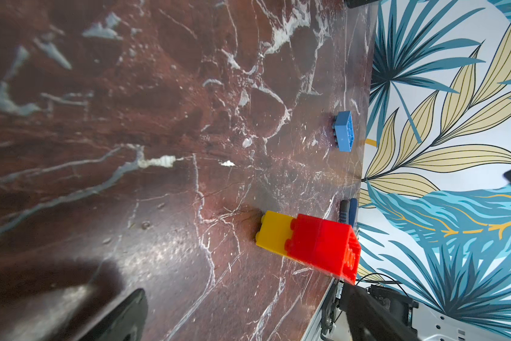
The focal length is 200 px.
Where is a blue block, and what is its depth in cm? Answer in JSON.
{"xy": [343, 124], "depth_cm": 33.6}
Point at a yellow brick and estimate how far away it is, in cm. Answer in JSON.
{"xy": [274, 232], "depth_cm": 17.9}
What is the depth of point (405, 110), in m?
0.613
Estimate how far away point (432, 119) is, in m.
0.579
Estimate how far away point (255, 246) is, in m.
0.194
